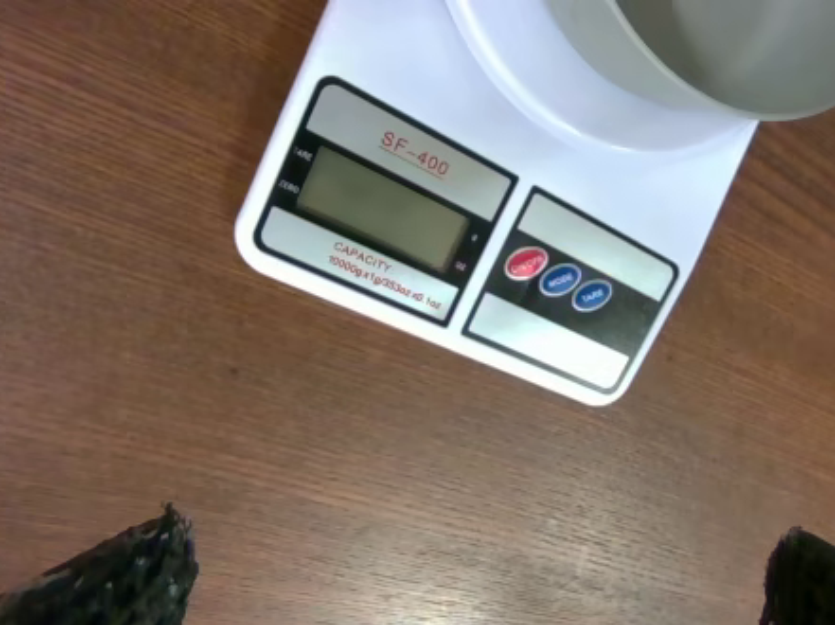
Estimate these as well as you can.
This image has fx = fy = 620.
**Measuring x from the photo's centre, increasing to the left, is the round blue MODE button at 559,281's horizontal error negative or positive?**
negative

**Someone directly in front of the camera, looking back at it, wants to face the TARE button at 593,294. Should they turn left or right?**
left

